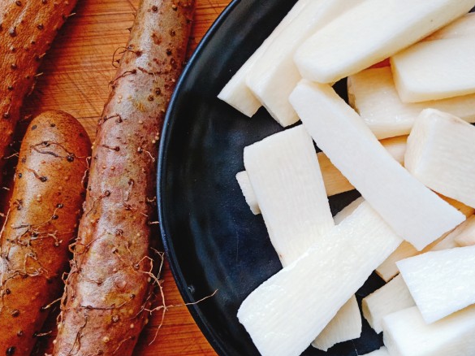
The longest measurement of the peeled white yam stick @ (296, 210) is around 8 cm.
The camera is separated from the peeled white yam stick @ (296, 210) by 31 cm.
